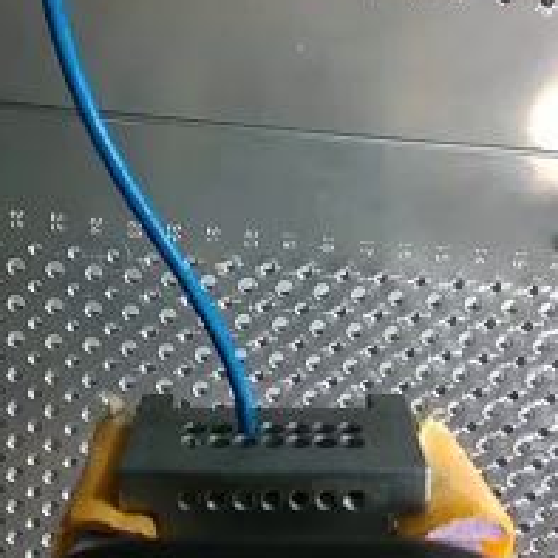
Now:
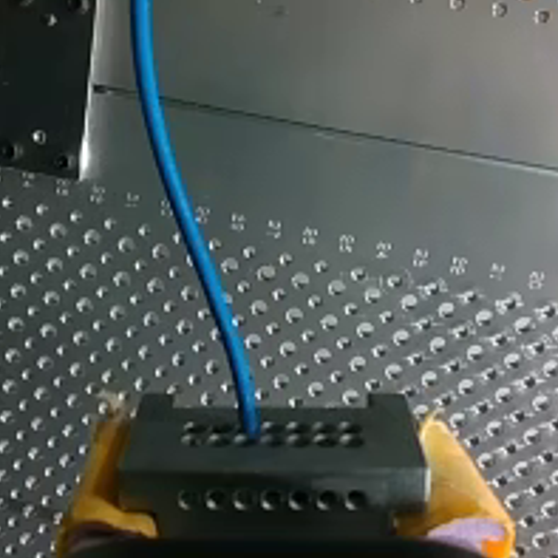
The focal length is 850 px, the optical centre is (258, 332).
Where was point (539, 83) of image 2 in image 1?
[219, 39]
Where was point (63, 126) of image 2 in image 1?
out of view
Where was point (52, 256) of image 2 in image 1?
out of view
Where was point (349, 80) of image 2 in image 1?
[27, 51]
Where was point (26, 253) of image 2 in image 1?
out of view
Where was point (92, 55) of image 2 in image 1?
out of view
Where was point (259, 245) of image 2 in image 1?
out of view
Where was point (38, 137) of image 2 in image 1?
out of view
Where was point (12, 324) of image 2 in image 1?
out of view
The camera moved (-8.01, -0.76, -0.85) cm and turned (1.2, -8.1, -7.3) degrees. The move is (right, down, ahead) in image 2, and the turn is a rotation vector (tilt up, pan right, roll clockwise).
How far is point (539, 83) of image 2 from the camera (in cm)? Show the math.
Match in image 1: (219, 39)
Lens distortion: small
With the camera's turn undone = (219, 39) rotated by (-1.2, 8.1, 7.3) degrees = (375, 62)
Disparity in x = 375 - 539 = -164 px
Pixels from centre = 375 - 258 = 117 px
Depth = (focal length × move right - pixels from centre × move ahead) / disparity = (850 × (-8.01) - 117 × (-0.85)) / (-164) = (-6808.5 - (-99.45)) / (-164) = -6709.05 / (-164) = 40.9 cm
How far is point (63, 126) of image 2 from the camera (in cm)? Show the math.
Match in image 1: out of view, so can't triangulate
Depth ≈ 45.6 cm
